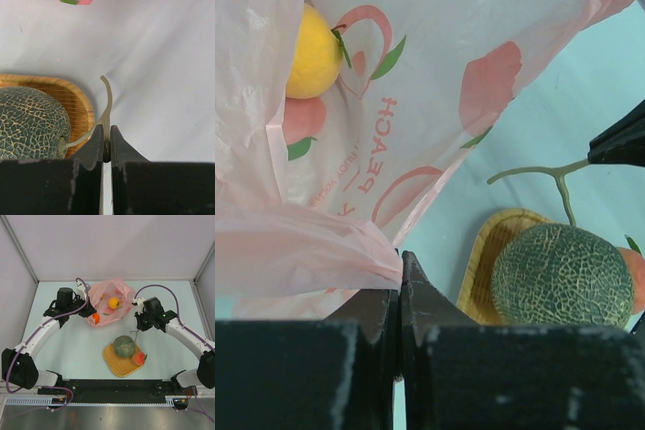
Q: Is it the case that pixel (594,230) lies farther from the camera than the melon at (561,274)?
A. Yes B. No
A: A. Yes
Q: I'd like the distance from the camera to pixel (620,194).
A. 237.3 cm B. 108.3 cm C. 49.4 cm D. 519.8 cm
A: C. 49.4 cm
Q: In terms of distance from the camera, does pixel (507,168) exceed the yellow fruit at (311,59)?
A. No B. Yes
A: B. Yes
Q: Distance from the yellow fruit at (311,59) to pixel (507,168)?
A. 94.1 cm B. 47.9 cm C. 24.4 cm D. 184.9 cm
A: C. 24.4 cm
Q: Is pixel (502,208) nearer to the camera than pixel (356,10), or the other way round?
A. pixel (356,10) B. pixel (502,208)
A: A. pixel (356,10)
